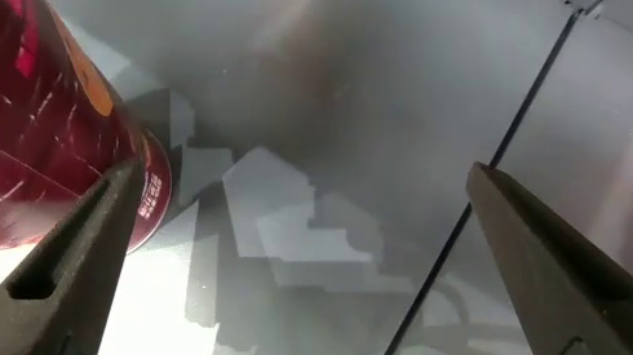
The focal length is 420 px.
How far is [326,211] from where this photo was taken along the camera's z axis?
0.205 m

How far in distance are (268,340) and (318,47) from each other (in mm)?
154

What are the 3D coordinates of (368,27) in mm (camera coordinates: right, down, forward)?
(29, -84, 240)

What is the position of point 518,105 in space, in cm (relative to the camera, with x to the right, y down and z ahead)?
(10.8, -3.9, 23.6)

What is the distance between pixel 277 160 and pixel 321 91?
0.151 feet

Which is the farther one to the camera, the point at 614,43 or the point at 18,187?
the point at 614,43

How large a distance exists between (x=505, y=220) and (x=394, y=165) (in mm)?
113

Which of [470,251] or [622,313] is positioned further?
[470,251]

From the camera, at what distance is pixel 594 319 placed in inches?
3.05

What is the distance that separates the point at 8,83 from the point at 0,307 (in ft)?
0.141

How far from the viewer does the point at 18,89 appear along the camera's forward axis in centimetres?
8.0

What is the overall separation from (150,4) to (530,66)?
0.215 m

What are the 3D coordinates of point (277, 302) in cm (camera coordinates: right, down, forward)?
(-1.8, 5.7, 18.8)

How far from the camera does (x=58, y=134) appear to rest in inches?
3.73

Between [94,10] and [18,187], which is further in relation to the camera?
[94,10]

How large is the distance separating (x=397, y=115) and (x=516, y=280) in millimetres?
136

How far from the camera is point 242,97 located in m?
0.218

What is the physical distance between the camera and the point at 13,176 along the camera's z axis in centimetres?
8.6

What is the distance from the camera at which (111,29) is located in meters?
0.224

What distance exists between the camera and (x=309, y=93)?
0.733ft

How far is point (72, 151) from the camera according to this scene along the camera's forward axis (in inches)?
3.92
